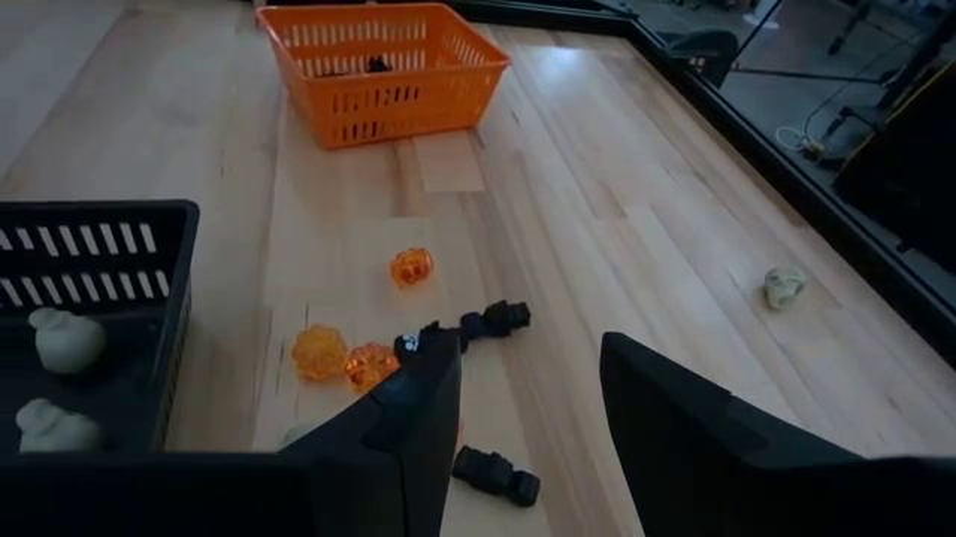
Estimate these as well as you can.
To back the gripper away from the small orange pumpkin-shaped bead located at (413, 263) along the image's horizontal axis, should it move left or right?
right
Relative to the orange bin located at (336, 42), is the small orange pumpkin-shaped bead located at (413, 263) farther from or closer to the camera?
closer
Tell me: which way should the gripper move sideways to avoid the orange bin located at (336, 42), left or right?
right
